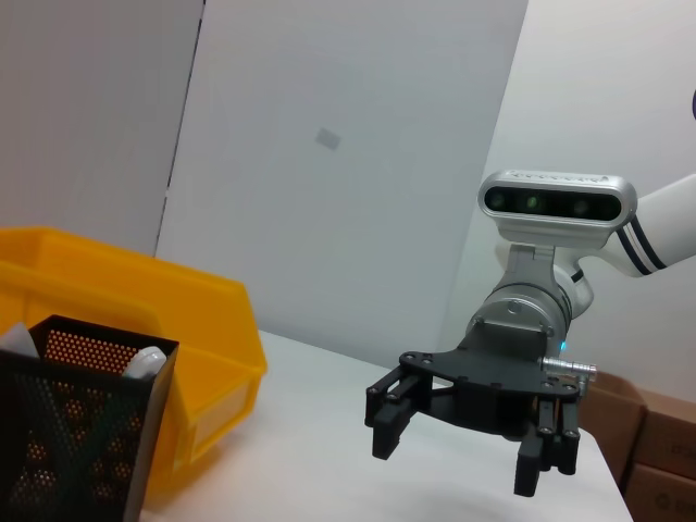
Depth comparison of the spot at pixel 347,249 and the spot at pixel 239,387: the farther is the spot at pixel 347,249.
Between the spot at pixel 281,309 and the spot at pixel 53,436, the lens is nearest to the spot at pixel 53,436.
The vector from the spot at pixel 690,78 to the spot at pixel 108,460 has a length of 2570 mm.
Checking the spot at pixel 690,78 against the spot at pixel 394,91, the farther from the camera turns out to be the spot at pixel 690,78.
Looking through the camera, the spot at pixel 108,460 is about 311 mm away.
